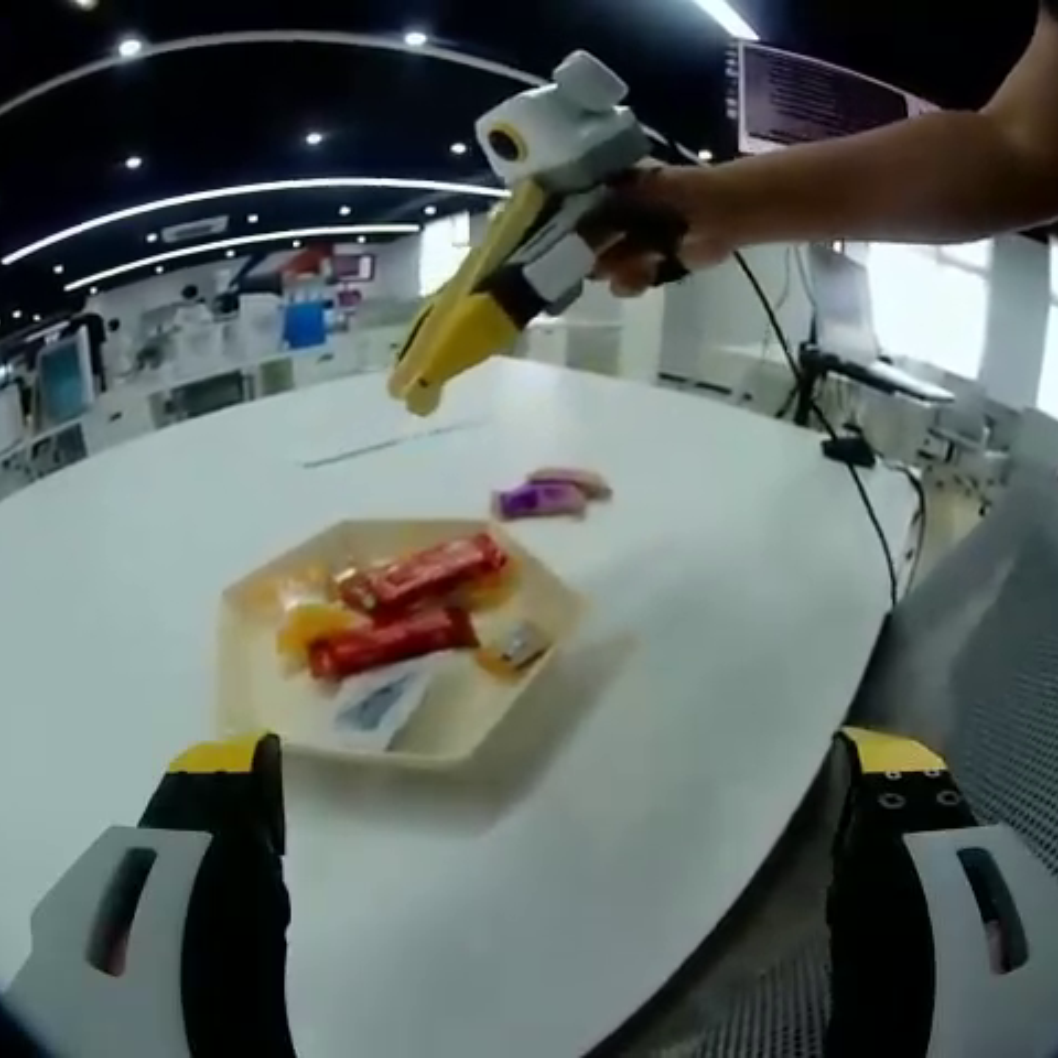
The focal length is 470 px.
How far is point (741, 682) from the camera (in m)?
0.24
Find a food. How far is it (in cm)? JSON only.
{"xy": [351, 651], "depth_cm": 22.7}
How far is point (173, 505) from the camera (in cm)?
41.7
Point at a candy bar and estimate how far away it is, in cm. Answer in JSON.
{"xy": [543, 497], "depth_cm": 41.3}
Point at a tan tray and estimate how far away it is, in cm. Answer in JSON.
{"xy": [258, 695], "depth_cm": 20.3}
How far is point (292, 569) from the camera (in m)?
0.28
